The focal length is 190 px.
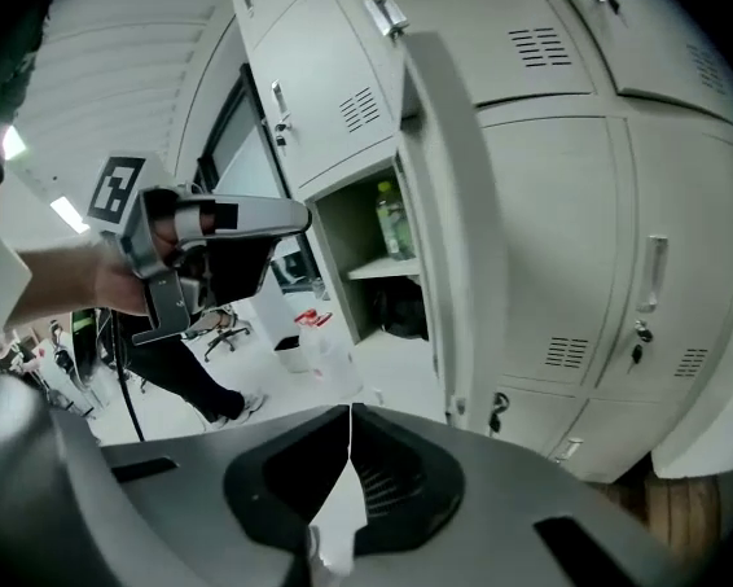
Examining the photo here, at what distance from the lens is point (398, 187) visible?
1.513ft

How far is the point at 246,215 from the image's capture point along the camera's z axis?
127 millimetres

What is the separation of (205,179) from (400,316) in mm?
3320

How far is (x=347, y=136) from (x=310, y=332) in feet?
2.626

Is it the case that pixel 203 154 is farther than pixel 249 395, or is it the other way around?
pixel 203 154

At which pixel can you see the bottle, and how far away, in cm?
(389,222), 45.7 cm

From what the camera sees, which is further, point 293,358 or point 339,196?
point 293,358

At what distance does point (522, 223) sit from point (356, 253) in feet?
1.403

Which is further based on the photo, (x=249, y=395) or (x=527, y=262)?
(x=249, y=395)

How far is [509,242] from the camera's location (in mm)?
252

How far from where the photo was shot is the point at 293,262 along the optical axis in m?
1.992

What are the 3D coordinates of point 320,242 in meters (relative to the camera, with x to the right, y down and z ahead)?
(-0.113, -0.127, 0.474)

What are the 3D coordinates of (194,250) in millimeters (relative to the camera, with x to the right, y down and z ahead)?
(-140, -38, 127)

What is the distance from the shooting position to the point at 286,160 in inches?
15.66

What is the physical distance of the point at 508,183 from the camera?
21.9 centimetres

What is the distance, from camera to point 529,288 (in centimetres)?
26.0

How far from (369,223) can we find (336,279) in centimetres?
24.7

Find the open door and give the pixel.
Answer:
(447,233)

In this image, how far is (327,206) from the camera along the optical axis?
487 mm
